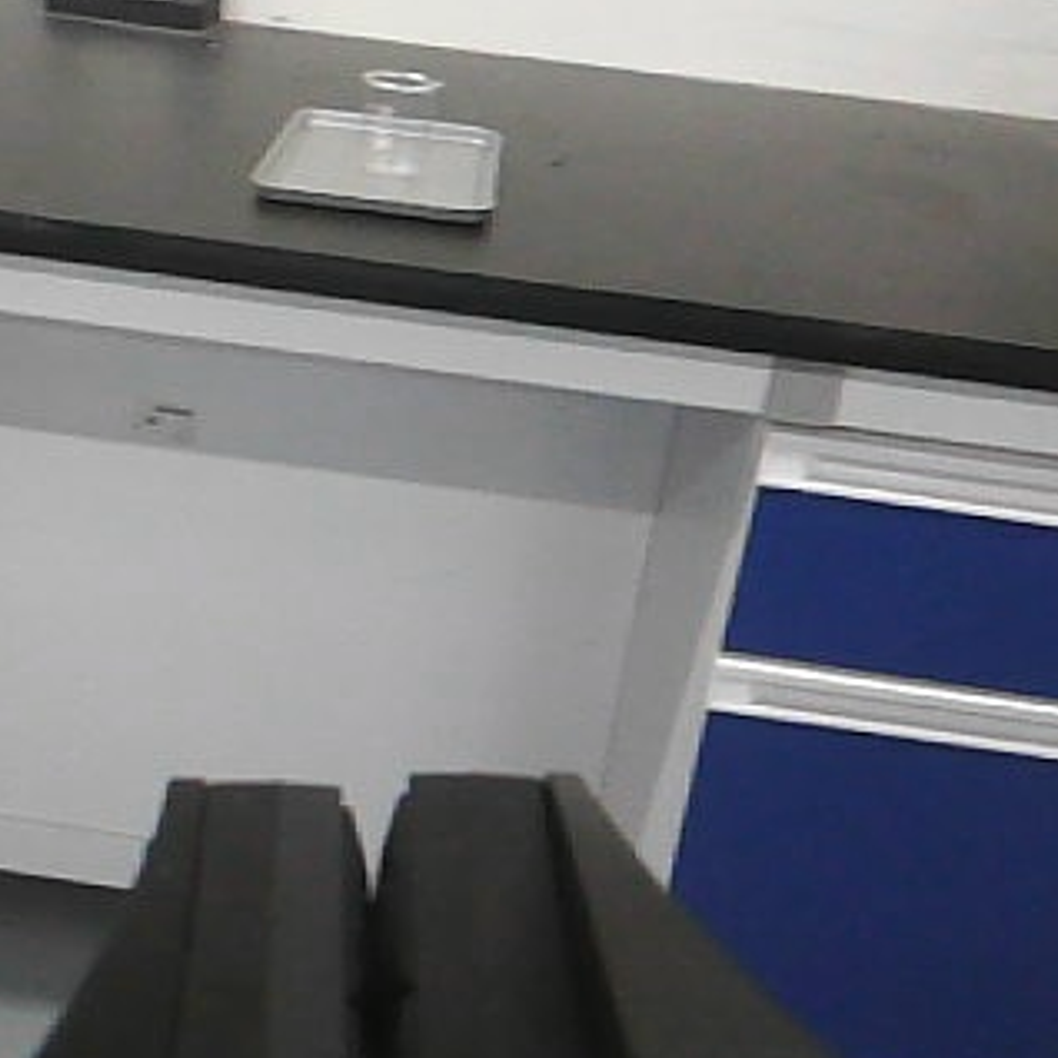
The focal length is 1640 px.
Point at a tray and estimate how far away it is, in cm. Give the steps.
Pixel: (334, 161)
Edges: (267, 150), (498, 178)
Span in the image = sqrt((498 - 267)**2 + (178 - 150)**2) = 233 px
True span ~ 15.3 cm
Depth = focal length * true span / span in the image = 1640 * 15.3 / 233 = 107.7 cm
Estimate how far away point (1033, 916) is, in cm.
104.3
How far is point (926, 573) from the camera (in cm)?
96.6
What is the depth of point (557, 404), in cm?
134.7
